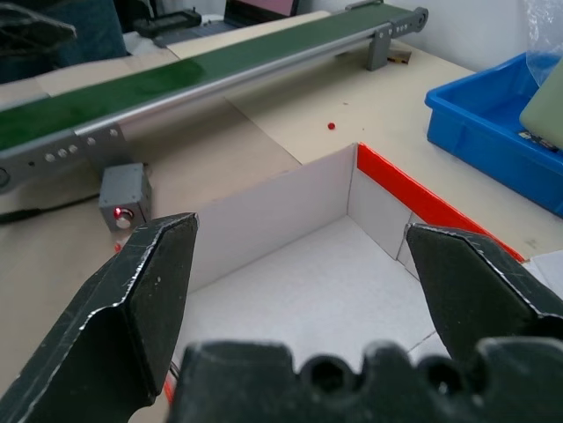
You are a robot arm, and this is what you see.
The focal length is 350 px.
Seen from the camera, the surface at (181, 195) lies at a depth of 36.9 cm.
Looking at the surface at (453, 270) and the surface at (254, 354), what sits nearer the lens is the surface at (254, 354).
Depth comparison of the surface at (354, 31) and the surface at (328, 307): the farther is the surface at (354, 31).
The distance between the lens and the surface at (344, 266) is 29.9 cm.
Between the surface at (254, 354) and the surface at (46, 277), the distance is 31.7 cm.
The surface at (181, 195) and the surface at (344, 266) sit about 18.5 cm from each other.
